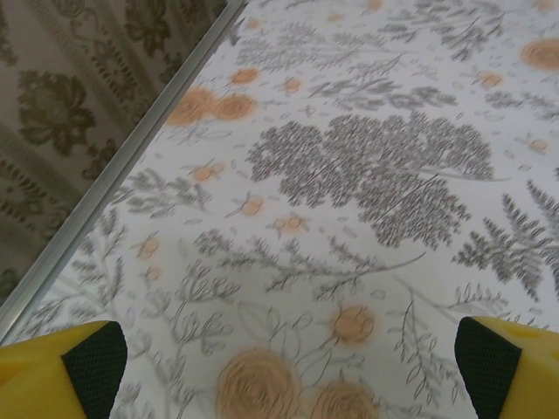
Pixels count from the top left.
Verify: TCP axis passes within 5 centimeters of the flower-and-fern table cover at x=344, y=194. Write 1 for yes and 0 for no.
=> 1
Is the gripper going to be short of the flower-and-fern table cover at x=344, y=194 even after moving 10 centimeters in the direction it points? Write 1 for yes and 0 for no.
=> 1
